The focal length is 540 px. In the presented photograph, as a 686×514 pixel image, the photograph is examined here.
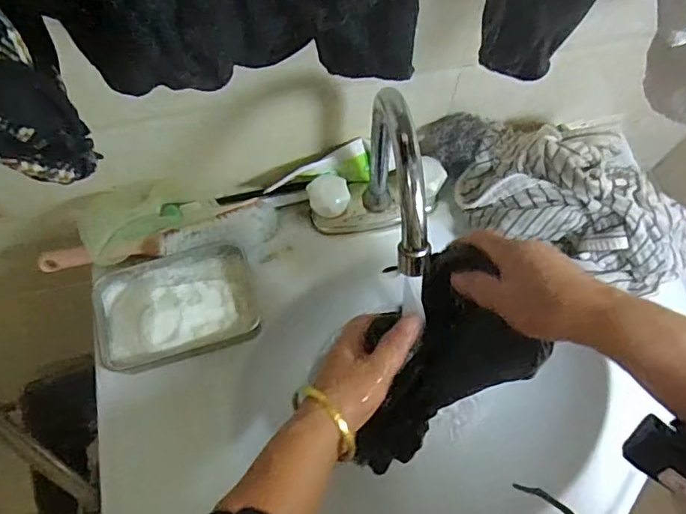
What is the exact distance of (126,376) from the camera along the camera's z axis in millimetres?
512

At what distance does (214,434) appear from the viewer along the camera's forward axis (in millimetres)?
512

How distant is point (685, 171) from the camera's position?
2.460 feet

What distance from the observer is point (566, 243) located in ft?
1.742

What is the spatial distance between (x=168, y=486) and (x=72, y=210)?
0.275 m

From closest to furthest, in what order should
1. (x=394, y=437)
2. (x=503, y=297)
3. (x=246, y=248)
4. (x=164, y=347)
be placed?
(x=503, y=297) → (x=394, y=437) → (x=164, y=347) → (x=246, y=248)

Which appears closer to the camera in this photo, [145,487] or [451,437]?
[145,487]

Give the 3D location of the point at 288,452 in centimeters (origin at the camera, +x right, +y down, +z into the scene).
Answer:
(-3.6, 12.7, 35.5)

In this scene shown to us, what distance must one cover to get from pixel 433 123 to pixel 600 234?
192 mm

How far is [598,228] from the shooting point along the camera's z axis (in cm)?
50.2

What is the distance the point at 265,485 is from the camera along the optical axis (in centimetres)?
33.8

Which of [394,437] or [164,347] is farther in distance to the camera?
[164,347]

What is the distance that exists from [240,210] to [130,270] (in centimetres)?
12.2

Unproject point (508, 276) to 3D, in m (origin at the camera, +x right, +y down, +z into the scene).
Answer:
(0.115, 0.014, 0.376)

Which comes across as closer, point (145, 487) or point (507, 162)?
point (145, 487)

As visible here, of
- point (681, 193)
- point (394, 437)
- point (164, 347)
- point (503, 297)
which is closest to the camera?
point (503, 297)

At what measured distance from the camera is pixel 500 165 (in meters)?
0.548

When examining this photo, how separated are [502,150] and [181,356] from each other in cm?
38.0

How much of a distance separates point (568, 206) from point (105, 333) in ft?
1.481

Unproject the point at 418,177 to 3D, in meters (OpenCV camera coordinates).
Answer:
(0.049, -0.052, 0.353)

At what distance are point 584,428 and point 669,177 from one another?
1.495 ft

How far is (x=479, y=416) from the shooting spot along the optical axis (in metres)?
0.585

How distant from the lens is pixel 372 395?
40.5 cm
